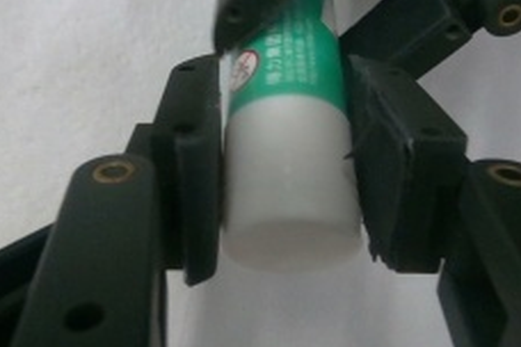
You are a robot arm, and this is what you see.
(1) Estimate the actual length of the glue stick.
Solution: Around 4.9 centimetres long.
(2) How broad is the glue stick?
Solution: Approximately 2.3 centimetres.
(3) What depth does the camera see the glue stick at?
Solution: About 8.8 centimetres from the camera.
